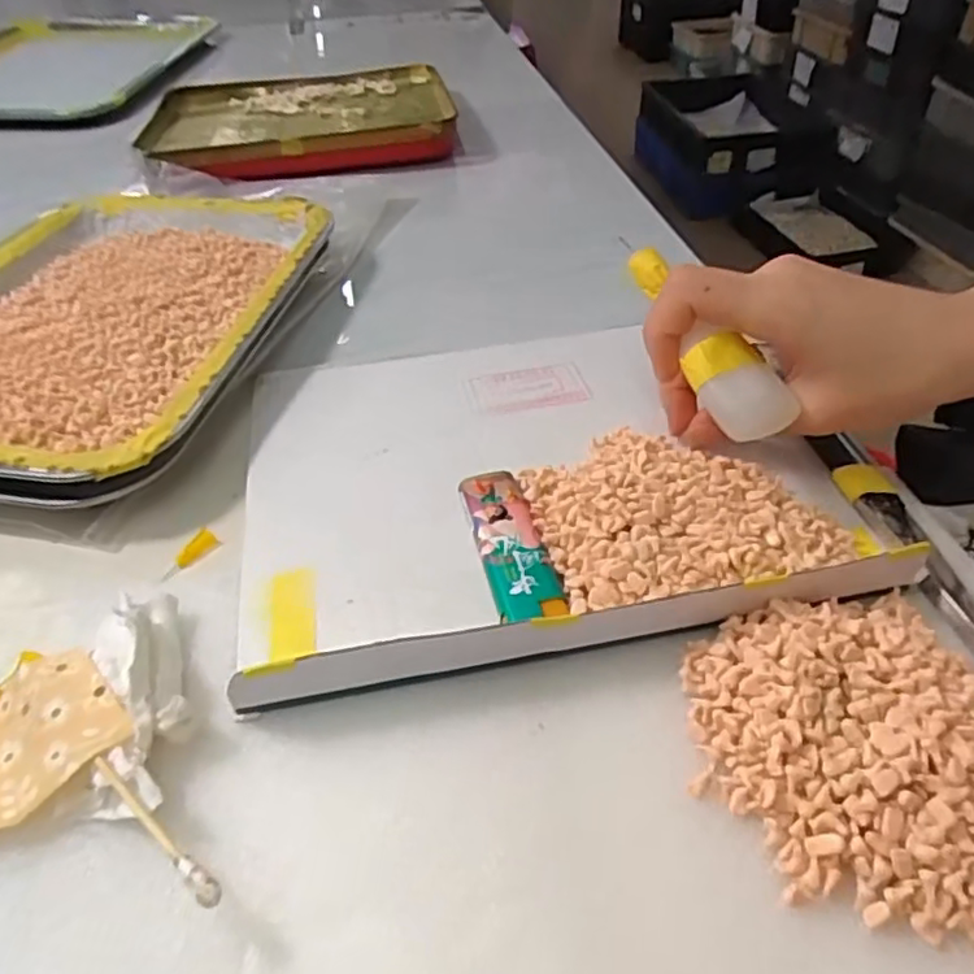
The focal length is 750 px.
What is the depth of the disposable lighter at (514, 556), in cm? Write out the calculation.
Edges: (488, 472), (537, 619)
Actual span: about 5.7 cm
Apparent span = sqrt((537 - 488)^2 + (619 - 472)^2) = 155 px
Depth = focal length * actual span / apparent span = 750 * 5.7 / 155 = 27.6 cm
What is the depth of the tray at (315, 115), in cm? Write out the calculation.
Edges: (134, 142), (457, 111)
Actual span: about 27.2 cm
Apparent span = sqrt((457 - 134)^2 + (142 - 111)^2) = 324 px
Depth = focal length * actual span / apparent span = 750 * 27.2 / 324 = 63.0 cm
